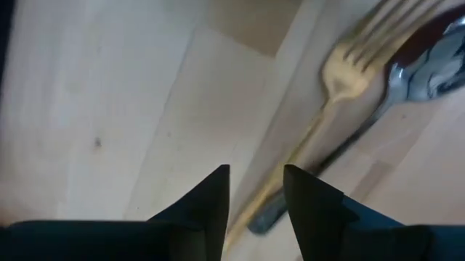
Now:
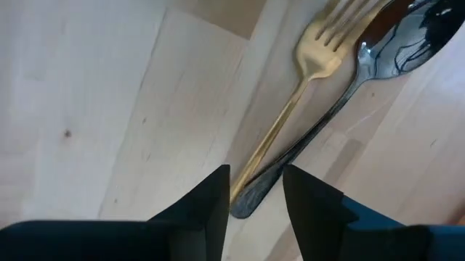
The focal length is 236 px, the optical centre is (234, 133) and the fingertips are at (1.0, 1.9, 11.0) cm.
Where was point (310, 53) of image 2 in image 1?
[337, 73]
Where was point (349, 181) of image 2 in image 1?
[376, 201]
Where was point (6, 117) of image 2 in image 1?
[45, 126]
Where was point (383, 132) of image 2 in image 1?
[414, 156]
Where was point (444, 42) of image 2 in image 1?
out of view
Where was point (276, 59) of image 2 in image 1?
[302, 77]
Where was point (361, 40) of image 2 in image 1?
[392, 62]
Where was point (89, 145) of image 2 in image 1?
[116, 155]
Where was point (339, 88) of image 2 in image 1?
[367, 110]
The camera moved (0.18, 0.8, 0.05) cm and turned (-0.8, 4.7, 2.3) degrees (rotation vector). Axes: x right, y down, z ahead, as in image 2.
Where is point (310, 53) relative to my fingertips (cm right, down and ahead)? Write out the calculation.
Match in image 1: (337, 73)
Lens distortion: small
With the camera's turn undone = (337, 73) rotated by (0.8, -4.7, -2.3) degrees = (313, 68)
Parallax in y = 68 - 53 = 15 px
Pixels from centre = 68 - 133 = -65 px
Depth = (focal length * move down - pixels from centre * move ahead) / parallax = (236 * 0.8 - (-65) * 0.05) / 15 = (188.8 - (-3.25)) / 15 = 192.05 / 15 = 12.8 cm
Right of the camera = (x - centre x) * depth / focal length = (310 - 234) * 12.8 / 236 = 4.1 cm
Down from the camera = (y - centre y) * depth / focal length = (53 - 133) * 12.8 / 236 = -4.3 cm
Offset = (right, down, depth) - fingertips = (4.1, -4.3, 12.8) - (1.0, 1.9, 11.0) = (3.1, -6.2, 1.8) cm
Would closing now pinch that exact spot? no
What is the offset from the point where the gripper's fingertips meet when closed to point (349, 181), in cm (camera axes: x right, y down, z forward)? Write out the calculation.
Match in image 1: (376, 201)
Lens distortion: small
With the camera's turn undone = (376, 201) rotated by (0.8, -4.7, -2.3) degrees = (353, 189)
Parallax in y = 189 - 181 = 8 px, too small to triangulate
Depth by eye ≈ 15.4 cm
Right of the camera = (x - centre x) * depth / focal length = (349 - 234) * 15.4 / 236 = 7.5 cm
Down from the camera = (y - centre y) * depth / focal length = (181 - 133) * 15.4 / 236 = 3.1 cm
Offset = (right, down, depth) - fingertips = (7.5, 3.1, 15.4) - (1.0, 1.9, 11.0) = (6.5, 1.2, 4.4) cm
Would closing now pinch that exact spot? no
